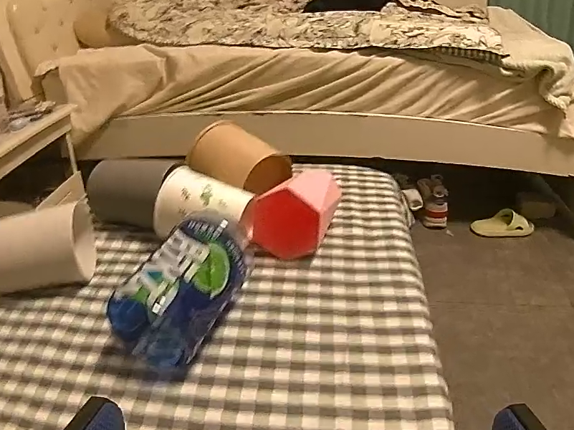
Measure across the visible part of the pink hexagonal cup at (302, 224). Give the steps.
Physical size ≈ 6.4 cm
Opposite edges: (280, 184), (315, 249)
Size in pixels = √((315 − 280)² + (249 − 184)²) = 74 px
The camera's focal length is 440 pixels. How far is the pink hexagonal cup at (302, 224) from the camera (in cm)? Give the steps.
Depth = focal length × physical size / size in pixels = 440 × 6.4 / 74 = 38.1 cm
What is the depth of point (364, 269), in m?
0.381
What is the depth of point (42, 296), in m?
0.345
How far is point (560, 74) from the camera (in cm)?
107.2
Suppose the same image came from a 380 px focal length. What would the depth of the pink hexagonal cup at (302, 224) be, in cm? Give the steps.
Depth = focal length × physical size / size in pixels = 380 × 6.4 / 74 = 32.9 cm
